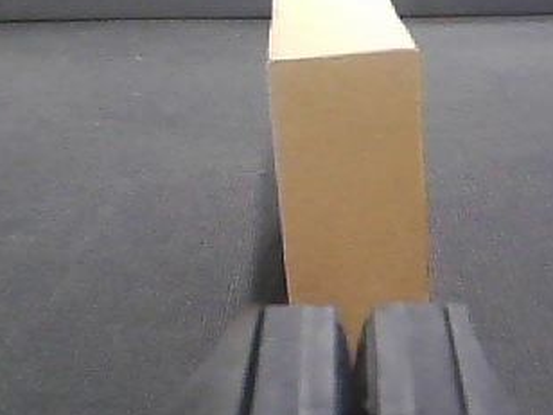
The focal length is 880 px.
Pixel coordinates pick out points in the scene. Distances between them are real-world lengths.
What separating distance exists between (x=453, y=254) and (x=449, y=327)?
15.36 inches

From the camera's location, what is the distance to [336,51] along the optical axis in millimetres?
302

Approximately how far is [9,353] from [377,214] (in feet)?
0.631

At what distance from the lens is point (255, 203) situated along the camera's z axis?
55.4 centimetres

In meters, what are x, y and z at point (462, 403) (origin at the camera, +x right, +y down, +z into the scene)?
(0.019, 0.020, 0.093)

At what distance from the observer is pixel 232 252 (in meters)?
0.497

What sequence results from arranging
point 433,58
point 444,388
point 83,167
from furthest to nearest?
point 433,58 > point 83,167 > point 444,388

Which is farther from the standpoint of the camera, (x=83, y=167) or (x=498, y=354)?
(x=83, y=167)

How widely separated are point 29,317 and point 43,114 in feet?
1.053

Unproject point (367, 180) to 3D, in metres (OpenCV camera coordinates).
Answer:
(0.033, -0.010, 0.323)

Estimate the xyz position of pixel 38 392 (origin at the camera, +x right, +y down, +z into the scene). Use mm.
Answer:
(-99, 76, 394)

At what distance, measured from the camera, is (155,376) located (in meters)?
0.400

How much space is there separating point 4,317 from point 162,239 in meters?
0.099

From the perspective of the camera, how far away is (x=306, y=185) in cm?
32.6

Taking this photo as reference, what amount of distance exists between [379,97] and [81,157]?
37.7cm

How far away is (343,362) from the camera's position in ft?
0.330

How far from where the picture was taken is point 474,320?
0.427 metres

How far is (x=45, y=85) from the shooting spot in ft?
2.648

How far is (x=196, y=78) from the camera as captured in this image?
0.808 m

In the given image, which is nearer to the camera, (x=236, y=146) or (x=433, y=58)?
(x=236, y=146)

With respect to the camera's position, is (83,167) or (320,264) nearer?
(320,264)

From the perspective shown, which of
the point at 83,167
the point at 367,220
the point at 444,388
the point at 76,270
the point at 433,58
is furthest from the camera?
the point at 433,58
